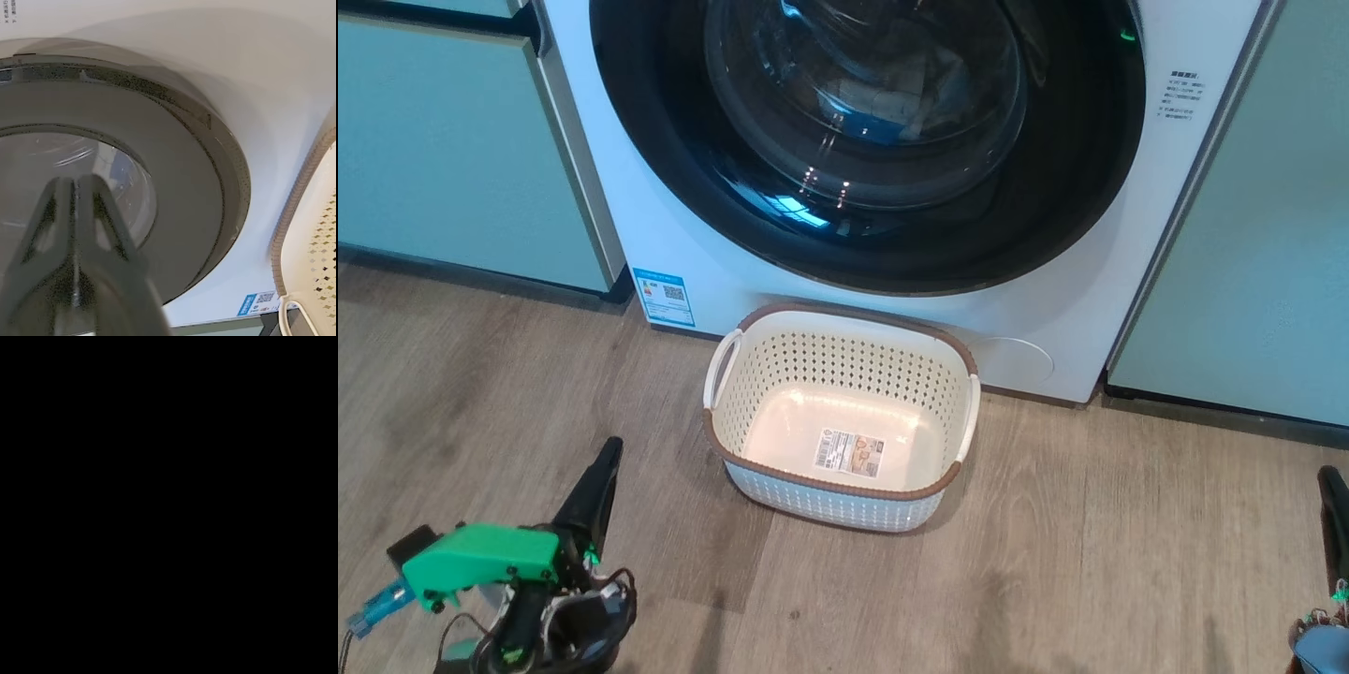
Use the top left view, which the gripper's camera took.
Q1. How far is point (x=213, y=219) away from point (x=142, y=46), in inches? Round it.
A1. 9 in

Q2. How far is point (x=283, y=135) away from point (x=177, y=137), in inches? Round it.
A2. 6 in

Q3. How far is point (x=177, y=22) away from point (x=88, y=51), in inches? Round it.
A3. 3 in

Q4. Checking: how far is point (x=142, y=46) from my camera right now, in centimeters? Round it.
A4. 41 cm

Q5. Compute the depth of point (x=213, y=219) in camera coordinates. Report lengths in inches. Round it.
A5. 22 in

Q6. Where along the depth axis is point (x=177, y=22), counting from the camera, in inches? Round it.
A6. 16 in

